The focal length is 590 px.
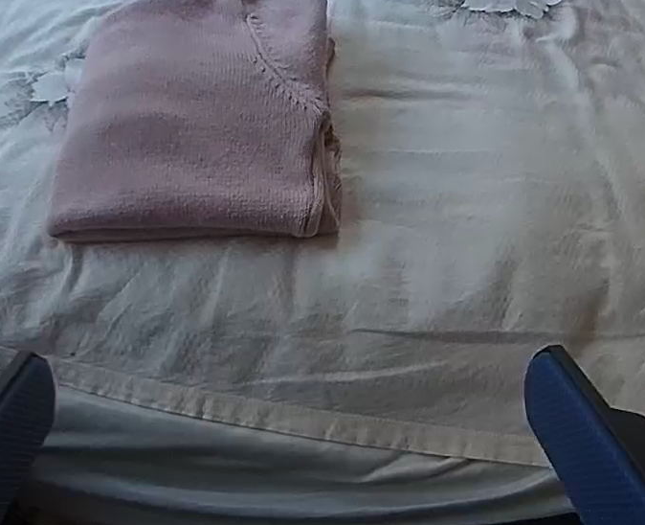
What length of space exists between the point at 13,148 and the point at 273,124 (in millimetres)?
237

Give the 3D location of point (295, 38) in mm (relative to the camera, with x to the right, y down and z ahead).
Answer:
(-22, -188, 471)

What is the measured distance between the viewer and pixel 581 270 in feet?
1.355

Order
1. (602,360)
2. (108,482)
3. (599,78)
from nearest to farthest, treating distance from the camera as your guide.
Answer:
(602,360) → (108,482) → (599,78)

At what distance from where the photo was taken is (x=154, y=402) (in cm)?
39.6

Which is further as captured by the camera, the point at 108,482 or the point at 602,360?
the point at 108,482

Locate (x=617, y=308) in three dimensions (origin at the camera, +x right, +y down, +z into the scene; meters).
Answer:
(0.220, 0.040, 0.402)

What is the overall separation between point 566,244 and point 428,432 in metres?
0.173

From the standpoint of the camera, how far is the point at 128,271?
0.406m

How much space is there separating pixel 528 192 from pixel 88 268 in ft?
1.127

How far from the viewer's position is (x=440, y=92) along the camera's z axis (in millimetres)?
519

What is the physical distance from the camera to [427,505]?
1.317ft

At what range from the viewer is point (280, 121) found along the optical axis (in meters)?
0.433

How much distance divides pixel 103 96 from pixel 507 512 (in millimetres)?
448

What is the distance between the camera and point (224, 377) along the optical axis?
397mm

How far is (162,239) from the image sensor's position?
16.36 inches

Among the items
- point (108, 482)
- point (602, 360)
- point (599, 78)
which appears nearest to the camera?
point (602, 360)

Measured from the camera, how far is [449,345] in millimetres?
394

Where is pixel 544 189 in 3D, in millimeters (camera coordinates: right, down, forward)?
(181, -55, 452)

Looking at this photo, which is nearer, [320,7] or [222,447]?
[222,447]

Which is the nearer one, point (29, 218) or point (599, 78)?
point (29, 218)

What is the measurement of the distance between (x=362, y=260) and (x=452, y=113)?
17.9 centimetres

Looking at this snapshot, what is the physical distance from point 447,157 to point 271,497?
0.303m
